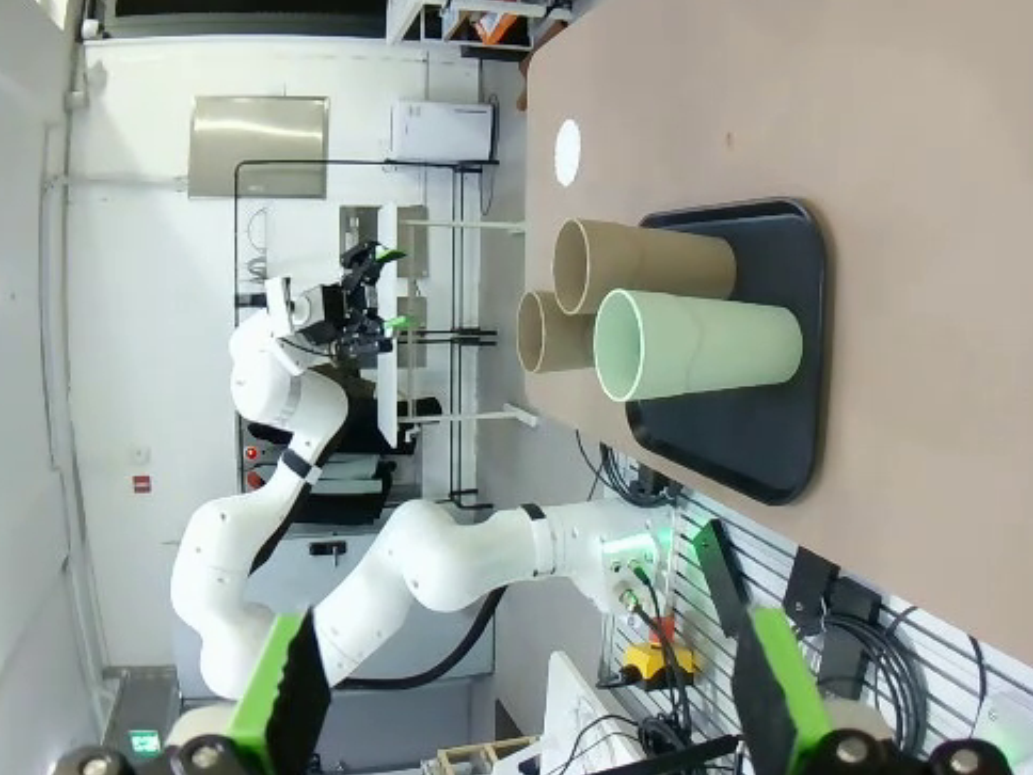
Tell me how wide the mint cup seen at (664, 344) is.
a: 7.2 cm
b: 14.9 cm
a
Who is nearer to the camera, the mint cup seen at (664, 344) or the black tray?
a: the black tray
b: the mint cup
b
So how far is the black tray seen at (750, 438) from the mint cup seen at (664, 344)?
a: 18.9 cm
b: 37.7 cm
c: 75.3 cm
a
